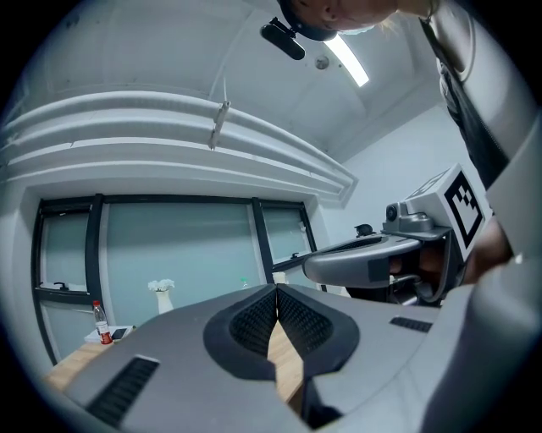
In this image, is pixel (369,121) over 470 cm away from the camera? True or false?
false

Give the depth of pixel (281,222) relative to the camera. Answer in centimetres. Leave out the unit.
190.0

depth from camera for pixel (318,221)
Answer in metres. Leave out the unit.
1.977

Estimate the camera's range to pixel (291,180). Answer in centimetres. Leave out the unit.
184.3

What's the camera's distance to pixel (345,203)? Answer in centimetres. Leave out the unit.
257.6

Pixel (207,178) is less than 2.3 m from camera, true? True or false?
true

